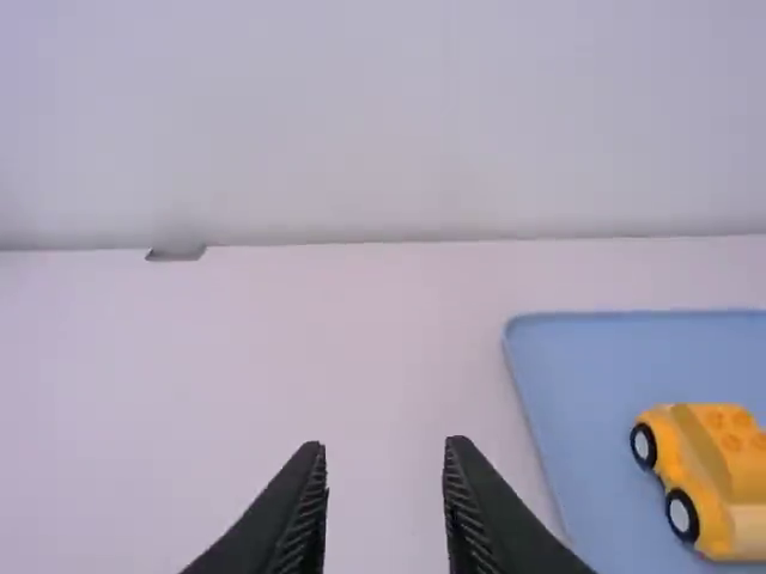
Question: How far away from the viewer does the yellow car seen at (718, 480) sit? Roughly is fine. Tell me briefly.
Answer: Around 0.26 m.

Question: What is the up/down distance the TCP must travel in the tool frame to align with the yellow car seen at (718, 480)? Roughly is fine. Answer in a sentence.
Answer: Shift 0.13 m down to line up.

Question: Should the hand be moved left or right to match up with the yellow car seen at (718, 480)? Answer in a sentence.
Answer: I'm going with right.

